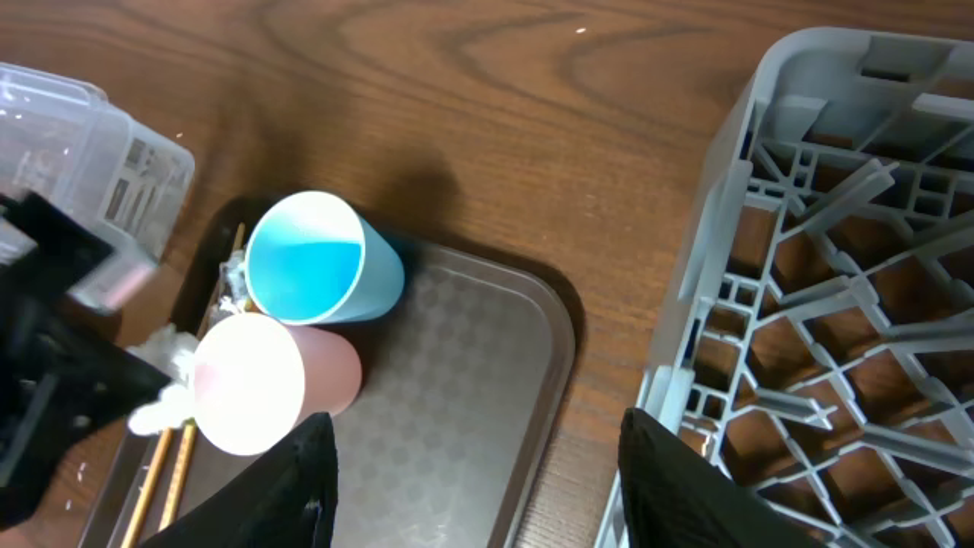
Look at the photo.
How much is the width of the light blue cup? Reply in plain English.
Side to side, the width of the light blue cup is about 9.1 centimetres.
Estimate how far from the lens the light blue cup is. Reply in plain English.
Looking through the camera, the light blue cup is about 33.0 centimetres away.
